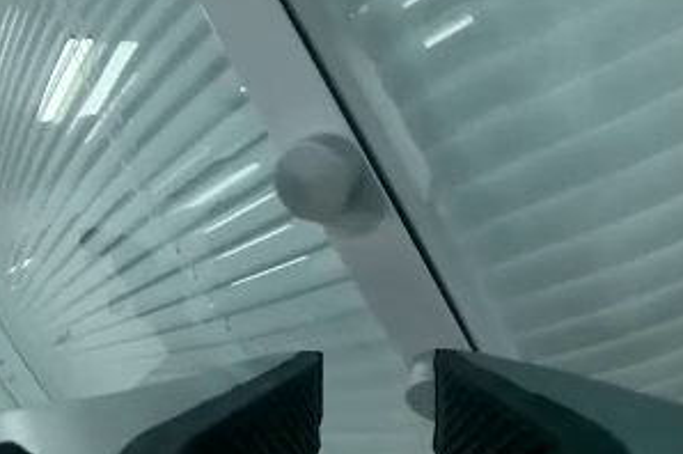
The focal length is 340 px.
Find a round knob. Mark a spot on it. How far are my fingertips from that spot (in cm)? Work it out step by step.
Where the fingertips would meet: pixel (357, 344), depth ≈ 10.7 cm
Round knob: pixel (335, 182), depth ≈ 11.5 cm
Forward = object depth - fingertip depth = 11.5 - 10.7 = 0.8 cm
Right of the fingertips ≈ -0.7 cm
Down from the fingertips ≈ -5.3 cm
Total distance = sqrt(forward^2 + right^2 + down^2) = sqrt(0.8^2 + (-0.7)^2 + (-5.3)^2) = 5.4 cm
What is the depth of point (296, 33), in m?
0.127
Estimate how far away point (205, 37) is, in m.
0.166
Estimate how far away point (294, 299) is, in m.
0.200
